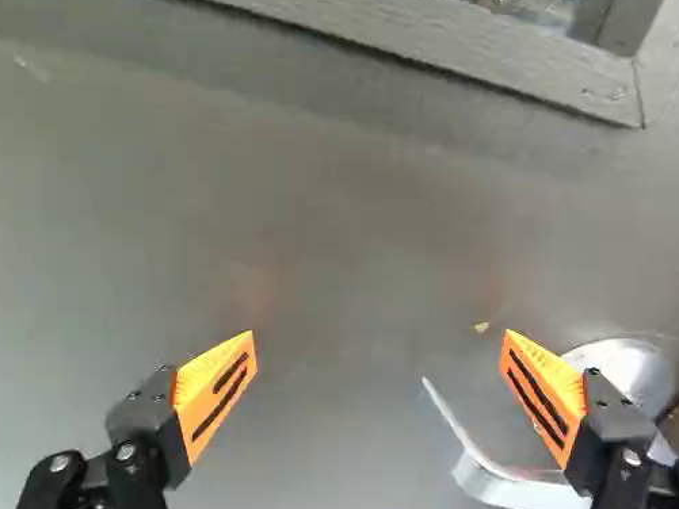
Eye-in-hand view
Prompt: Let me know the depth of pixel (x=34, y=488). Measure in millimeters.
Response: 99 millimeters.

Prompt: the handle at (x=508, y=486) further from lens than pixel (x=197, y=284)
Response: No.

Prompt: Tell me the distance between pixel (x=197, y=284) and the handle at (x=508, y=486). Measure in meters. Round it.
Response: 0.17 meters.

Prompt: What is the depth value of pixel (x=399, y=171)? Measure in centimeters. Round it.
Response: 14 centimeters.

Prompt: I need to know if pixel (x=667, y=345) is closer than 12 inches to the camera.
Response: Yes.

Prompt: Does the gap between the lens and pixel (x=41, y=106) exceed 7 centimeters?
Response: Yes.

